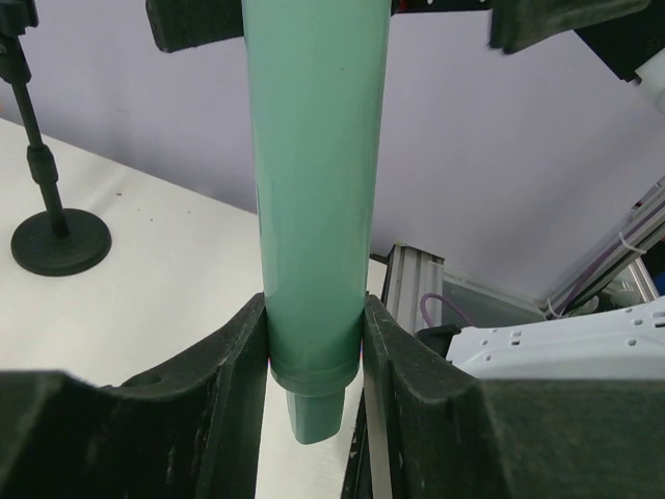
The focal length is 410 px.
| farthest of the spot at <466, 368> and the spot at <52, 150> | The spot at <52, 150>. |
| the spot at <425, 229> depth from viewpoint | 679 millimetres. |
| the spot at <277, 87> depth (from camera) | 88 millimetres. |
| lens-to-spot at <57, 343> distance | 446 millimetres. |
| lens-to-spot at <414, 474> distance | 63 millimetres. |
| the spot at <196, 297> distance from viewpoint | 536 millimetres. |
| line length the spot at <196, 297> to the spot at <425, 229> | 376 millimetres. |
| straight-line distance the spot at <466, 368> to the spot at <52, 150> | 682 millimetres. |
